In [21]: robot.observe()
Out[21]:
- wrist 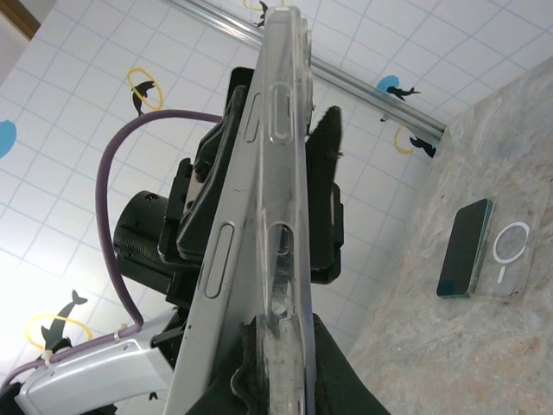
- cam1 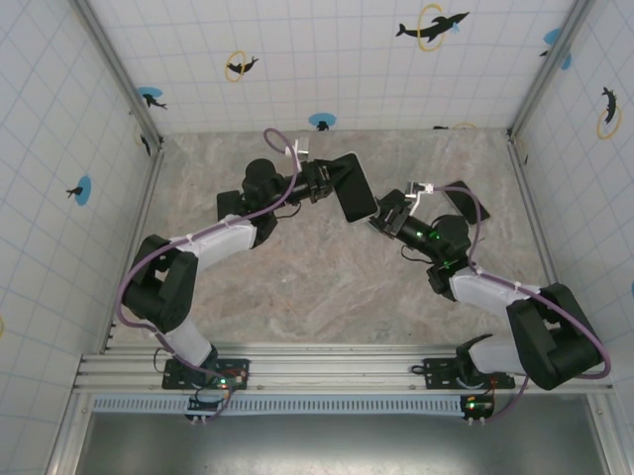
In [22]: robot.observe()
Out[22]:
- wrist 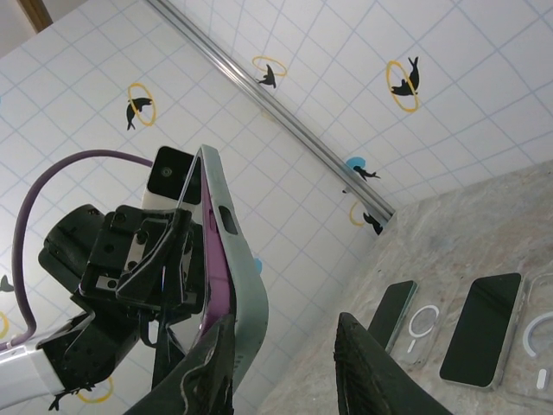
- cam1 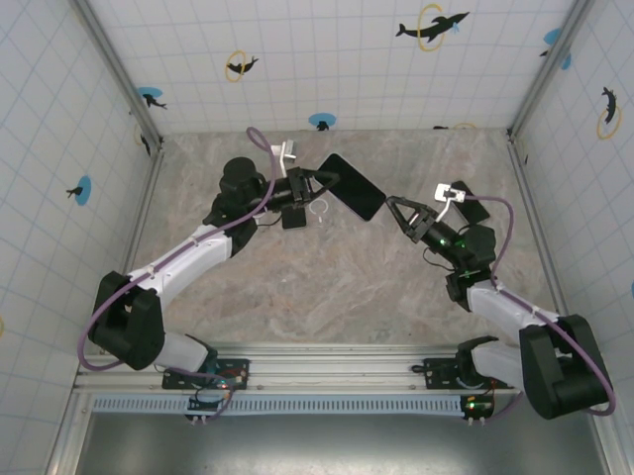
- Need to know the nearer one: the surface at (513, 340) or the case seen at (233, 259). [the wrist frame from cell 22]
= case seen at (233, 259)
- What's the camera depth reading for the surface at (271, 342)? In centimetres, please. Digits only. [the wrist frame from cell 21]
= 7.0
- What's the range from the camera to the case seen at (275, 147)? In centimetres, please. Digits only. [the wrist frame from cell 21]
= 8.9
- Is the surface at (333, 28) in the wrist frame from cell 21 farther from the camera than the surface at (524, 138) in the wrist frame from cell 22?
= yes
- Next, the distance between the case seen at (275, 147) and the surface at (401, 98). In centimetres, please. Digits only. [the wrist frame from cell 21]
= 80.4
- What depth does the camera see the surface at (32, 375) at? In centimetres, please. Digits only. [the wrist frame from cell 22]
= 31.6
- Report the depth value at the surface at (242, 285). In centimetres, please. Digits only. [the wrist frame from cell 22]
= 11.0
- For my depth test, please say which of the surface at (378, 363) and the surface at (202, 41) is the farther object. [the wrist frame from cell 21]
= surface at (202, 41)
